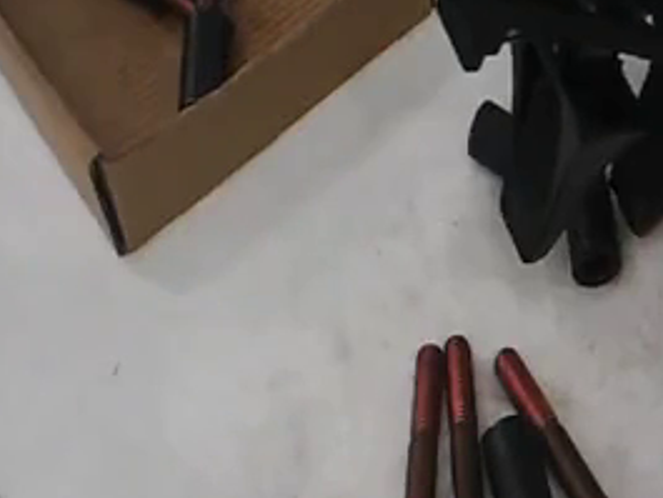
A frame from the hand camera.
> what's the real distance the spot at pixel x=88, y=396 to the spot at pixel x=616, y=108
approximately 185 millimeters
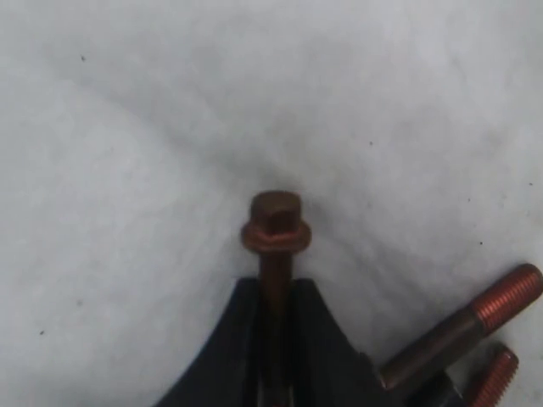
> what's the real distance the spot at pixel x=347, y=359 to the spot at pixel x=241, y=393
approximately 23 millimeters
